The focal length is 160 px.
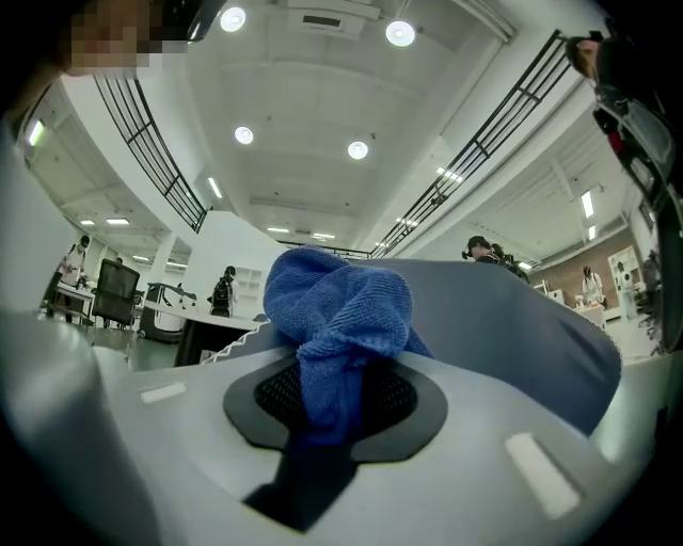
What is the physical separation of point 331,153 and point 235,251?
163.68 inches

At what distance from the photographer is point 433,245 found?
10.293 feet

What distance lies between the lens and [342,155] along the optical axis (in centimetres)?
457.9

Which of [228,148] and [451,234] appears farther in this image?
[228,148]

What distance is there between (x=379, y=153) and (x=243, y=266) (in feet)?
16.796

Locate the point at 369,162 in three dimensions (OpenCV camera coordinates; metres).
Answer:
(0.926, -3.521, 4.737)

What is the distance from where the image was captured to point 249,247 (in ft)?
12.194

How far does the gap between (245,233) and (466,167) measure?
513.4 centimetres

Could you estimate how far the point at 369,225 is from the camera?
22.559ft

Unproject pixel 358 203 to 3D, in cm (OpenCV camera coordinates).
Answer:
(69.0, -279.8, 657.7)

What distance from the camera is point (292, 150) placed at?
4487 millimetres

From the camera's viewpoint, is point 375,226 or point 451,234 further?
point 375,226

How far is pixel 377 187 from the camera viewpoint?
5.473 m

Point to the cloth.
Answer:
[335,310]

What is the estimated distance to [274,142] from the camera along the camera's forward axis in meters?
4.163

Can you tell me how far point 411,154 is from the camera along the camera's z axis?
3610 mm

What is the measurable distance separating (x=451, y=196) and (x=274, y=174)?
19.334 feet

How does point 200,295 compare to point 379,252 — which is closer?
point 200,295
